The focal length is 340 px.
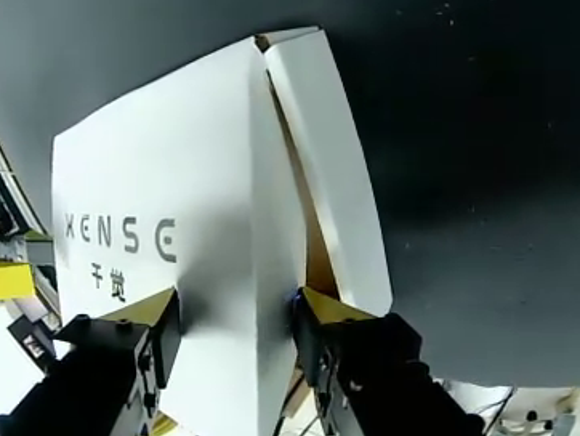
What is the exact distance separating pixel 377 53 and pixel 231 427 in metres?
0.143

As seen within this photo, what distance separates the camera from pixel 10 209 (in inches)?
37.44

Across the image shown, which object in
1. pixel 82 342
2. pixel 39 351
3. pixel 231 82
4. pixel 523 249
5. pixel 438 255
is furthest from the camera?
pixel 39 351

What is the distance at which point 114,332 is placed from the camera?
0.240ft

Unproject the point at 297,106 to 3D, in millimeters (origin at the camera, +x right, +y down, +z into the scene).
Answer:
(3, -34, 100)

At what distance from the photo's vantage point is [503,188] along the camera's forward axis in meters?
0.112

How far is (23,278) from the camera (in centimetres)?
15.1

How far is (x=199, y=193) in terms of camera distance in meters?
0.103

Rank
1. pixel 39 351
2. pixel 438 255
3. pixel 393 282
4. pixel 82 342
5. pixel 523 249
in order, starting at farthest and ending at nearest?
1. pixel 39 351
2. pixel 393 282
3. pixel 438 255
4. pixel 523 249
5. pixel 82 342

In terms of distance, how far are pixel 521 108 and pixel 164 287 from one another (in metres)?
0.145

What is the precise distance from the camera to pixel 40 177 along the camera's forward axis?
386mm

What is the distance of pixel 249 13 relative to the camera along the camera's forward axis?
12.0cm

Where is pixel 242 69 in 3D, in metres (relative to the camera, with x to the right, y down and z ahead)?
(-0.013, -0.043, 0.091)

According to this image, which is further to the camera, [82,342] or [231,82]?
[231,82]

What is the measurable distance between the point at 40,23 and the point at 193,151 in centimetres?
24.2

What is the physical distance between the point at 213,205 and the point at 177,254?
26 mm

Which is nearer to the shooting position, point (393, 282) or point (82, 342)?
point (82, 342)

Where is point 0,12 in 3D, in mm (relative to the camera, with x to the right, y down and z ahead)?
(-319, -223, 217)

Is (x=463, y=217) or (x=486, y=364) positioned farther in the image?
(x=486, y=364)

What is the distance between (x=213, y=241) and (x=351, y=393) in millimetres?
61

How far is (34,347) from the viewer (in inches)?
91.31

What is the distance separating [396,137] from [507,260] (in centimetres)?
7.6

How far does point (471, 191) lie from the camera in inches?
4.74
